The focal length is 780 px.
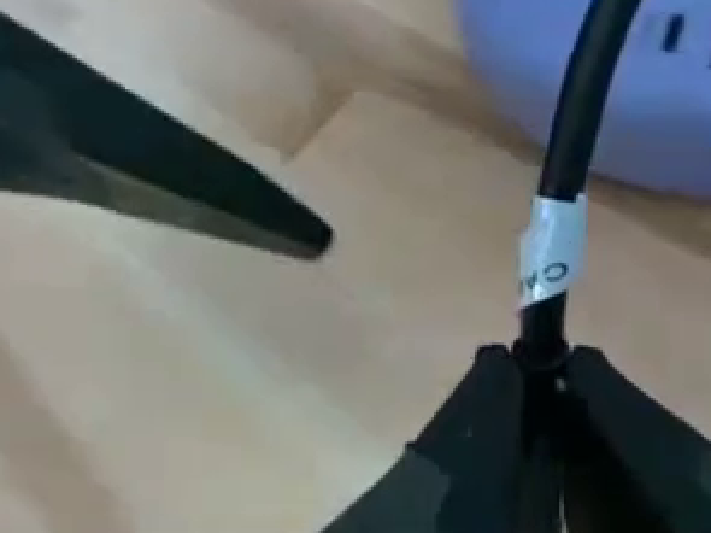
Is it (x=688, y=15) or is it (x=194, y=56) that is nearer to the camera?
(x=688, y=15)

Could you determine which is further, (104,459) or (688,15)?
(104,459)

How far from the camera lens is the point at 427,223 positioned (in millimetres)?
160

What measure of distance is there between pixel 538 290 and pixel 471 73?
8.9cm

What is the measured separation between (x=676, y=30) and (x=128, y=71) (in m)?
0.146

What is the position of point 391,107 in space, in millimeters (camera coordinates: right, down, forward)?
(9, -36, 177)

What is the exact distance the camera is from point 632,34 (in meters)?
0.125

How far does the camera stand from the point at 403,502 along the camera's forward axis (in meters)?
0.064

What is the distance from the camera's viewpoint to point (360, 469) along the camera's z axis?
0.144 meters

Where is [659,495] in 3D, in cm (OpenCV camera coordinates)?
(2.6, 1.9, 6.3)

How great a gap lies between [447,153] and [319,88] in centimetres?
4.0

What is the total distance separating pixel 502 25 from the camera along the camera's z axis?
13.8cm

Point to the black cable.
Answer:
[598, 61]

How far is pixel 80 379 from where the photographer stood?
178 millimetres

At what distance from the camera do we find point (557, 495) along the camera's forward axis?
0.310 ft

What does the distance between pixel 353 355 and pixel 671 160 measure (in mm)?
70

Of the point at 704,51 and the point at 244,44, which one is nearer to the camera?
the point at 704,51

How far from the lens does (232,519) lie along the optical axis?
150 millimetres
